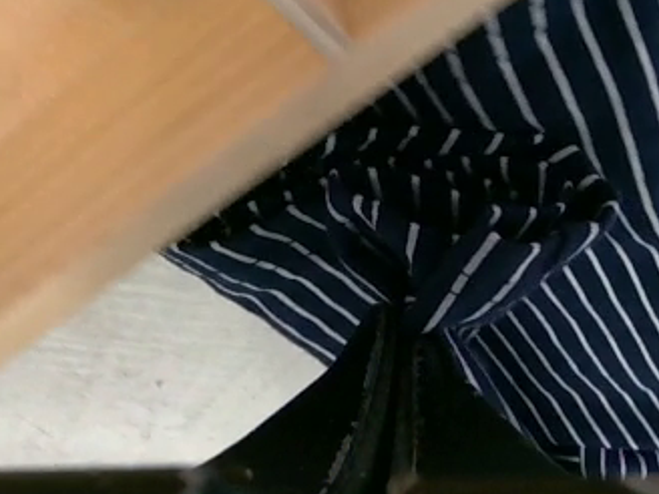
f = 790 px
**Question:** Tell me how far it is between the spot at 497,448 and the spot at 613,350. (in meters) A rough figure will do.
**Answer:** My estimate is 0.14 meters.

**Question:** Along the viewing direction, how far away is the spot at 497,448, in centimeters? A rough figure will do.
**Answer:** Looks like 8 centimeters.

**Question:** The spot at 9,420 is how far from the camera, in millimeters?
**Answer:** The spot at 9,420 sits about 216 millimeters away.

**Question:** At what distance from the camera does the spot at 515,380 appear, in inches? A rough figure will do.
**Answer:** 9 inches from the camera.

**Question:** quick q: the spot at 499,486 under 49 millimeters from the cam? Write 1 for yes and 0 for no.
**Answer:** 1

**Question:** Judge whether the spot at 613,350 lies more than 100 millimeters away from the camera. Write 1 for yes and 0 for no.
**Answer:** 1

